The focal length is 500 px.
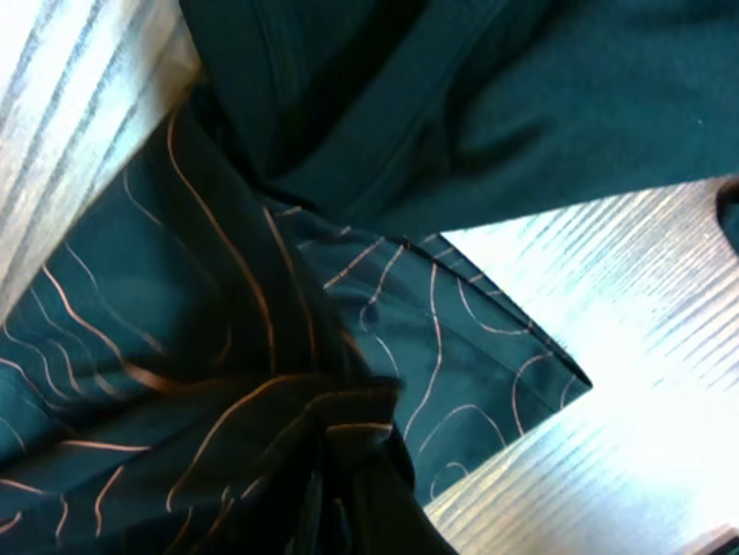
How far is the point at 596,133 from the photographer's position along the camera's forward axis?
160mm

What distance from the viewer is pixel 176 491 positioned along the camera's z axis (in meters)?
0.184

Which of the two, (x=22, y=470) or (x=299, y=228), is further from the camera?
(x=22, y=470)

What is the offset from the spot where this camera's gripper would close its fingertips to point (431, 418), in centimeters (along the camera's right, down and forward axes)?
(3.4, 2.9, 13.2)

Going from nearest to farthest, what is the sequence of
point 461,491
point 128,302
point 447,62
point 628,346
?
point 447,62, point 128,302, point 628,346, point 461,491

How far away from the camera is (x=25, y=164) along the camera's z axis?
0.141 meters

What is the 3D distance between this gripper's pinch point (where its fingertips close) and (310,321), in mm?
74

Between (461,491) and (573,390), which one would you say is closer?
(573,390)

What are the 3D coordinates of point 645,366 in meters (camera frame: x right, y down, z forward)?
(0.128, 0.041, 0.240)

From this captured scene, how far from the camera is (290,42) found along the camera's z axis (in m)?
0.136

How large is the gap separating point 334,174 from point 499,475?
7.54 inches

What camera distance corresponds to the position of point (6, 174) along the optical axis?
5.55 inches

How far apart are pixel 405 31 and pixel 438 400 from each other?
5.85 inches

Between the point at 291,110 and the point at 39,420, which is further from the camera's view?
the point at 39,420

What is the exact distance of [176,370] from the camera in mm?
179

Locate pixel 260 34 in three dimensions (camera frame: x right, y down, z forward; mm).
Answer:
(-30, -66, 133)

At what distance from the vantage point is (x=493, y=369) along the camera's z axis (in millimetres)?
215

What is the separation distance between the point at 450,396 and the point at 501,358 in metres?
0.028

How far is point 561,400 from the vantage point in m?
0.219

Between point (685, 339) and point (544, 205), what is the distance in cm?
12.0

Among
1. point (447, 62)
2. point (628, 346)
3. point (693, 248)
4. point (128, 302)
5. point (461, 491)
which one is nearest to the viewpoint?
point (447, 62)

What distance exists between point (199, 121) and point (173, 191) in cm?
2.3

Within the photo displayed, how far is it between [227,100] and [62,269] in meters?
0.078

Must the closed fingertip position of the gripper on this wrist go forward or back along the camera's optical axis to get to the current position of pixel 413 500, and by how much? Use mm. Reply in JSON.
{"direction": "back", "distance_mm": 28}

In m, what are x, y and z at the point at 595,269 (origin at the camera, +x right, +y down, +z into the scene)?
(0.089, -0.003, 0.205)

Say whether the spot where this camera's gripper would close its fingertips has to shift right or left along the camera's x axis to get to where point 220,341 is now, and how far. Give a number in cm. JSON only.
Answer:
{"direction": "left", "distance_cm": 4.6}

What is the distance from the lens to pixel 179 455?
0.592ft
